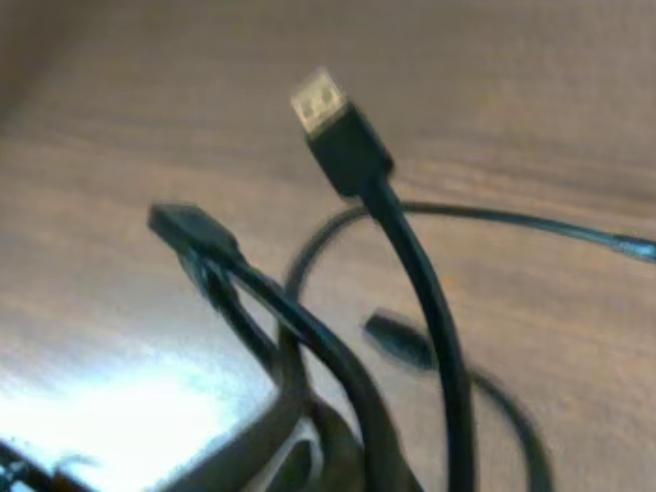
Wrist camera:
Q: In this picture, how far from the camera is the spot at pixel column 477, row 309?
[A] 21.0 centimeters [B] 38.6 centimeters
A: [B]
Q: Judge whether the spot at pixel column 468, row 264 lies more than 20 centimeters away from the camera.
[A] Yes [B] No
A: [A]
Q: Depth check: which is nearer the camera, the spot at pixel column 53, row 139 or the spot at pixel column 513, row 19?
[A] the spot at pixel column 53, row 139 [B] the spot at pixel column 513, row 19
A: [B]
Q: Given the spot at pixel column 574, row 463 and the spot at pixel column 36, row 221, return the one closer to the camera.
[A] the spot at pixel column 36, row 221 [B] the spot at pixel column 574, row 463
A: [B]
